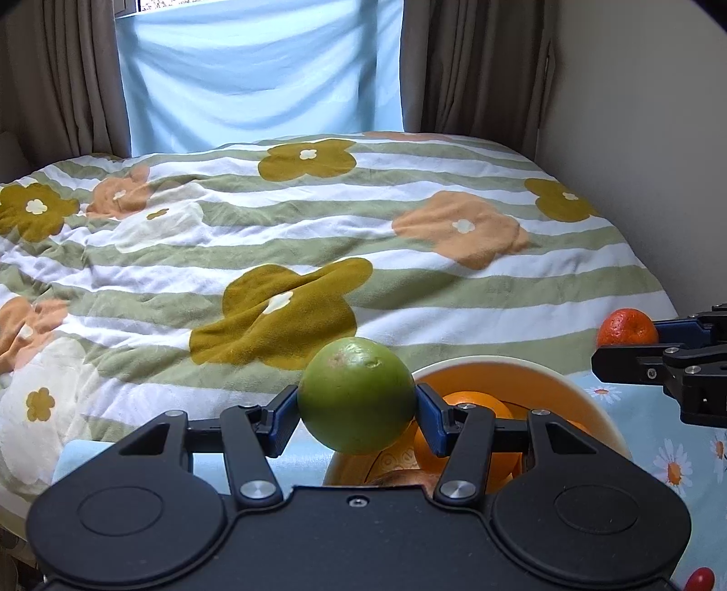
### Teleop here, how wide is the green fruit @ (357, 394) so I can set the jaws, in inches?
Roughly 2 inches

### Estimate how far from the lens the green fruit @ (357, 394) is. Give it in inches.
Roughly 5 inches

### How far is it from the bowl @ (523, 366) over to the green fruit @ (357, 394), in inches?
Roughly 5 inches

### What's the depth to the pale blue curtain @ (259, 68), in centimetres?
Roughly 99 centimetres

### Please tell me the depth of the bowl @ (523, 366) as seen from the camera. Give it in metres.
Roughly 0.20 metres

